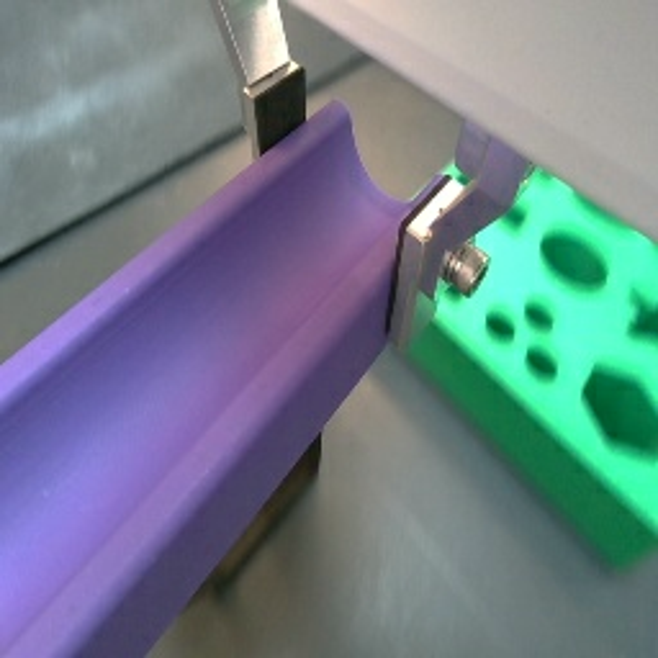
(1) whether the spot at (484, 420) is farther from the viewer than the spot at (178, 163)
A: Yes B: No
Solution: B
(2) whether the spot at (368, 440) is farther from the viewer than the spot at (165, 24)
A: No B: Yes
Solution: A
(3) whether the spot at (443, 366) is farther from the viewer than the spot at (302, 345)
A: No B: Yes
Solution: B
